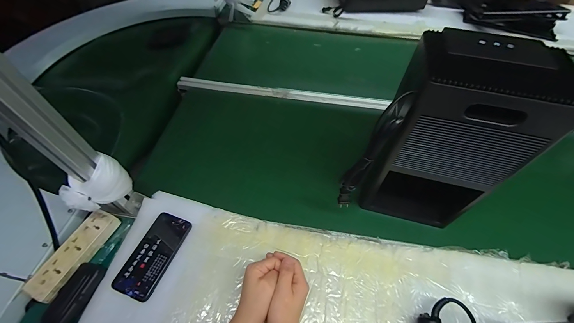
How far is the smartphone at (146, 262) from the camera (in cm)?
49.8
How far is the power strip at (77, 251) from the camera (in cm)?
49.4
